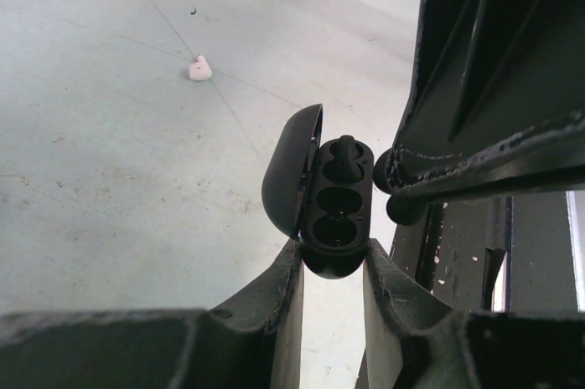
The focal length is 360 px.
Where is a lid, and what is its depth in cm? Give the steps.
Position in the image: (287, 177)
Edge pixels: (270, 162), (308, 171)
Apparent size = √((308 − 270)² + (171 − 162)²) = 39 px
Physical size ≈ 1.3 cm
Depth = focal length × physical size ÷ apparent size = 360 × 1.3 ÷ 39 = 12.0 cm
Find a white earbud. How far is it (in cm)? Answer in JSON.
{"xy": [199, 70], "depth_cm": 29.8}
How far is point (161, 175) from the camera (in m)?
0.251
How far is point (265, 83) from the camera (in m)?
0.326
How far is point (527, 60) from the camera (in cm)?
6.1
